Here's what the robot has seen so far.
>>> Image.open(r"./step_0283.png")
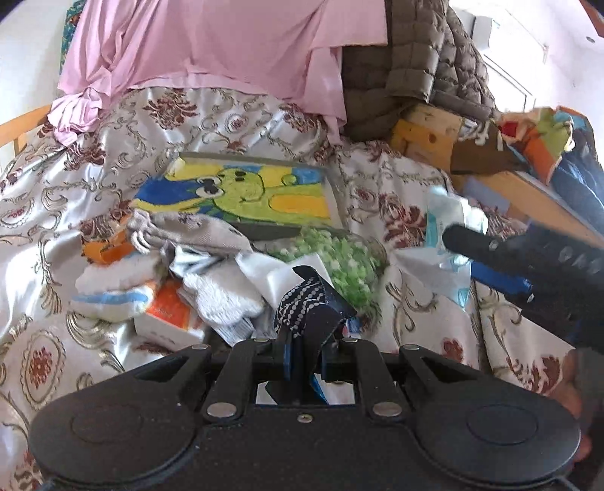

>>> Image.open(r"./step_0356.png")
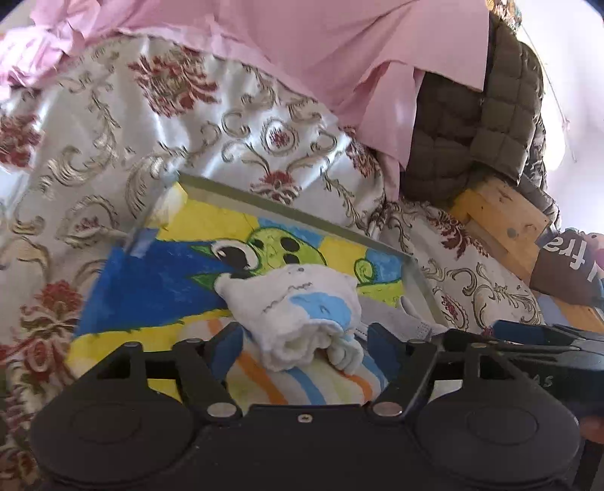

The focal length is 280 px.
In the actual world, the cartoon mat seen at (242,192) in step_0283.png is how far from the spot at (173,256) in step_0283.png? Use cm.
31.5

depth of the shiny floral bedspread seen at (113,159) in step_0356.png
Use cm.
24.4

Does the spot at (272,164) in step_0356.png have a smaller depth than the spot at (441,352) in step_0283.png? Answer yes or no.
No.

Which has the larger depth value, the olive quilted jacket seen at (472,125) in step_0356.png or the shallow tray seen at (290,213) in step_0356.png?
olive quilted jacket

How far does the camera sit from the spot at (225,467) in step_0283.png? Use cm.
4.1

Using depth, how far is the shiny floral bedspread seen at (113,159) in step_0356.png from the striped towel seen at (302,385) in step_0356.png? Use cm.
29.4

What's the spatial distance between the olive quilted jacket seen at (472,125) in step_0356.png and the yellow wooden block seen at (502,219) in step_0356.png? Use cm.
25.0

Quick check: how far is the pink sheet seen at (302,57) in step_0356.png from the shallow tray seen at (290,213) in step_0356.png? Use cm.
60.0

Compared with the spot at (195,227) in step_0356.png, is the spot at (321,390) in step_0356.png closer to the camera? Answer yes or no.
Yes.

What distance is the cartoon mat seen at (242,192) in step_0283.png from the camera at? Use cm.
54.9

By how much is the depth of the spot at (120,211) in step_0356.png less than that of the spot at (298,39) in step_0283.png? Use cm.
64.0

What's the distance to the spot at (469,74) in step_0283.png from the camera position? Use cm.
69.9

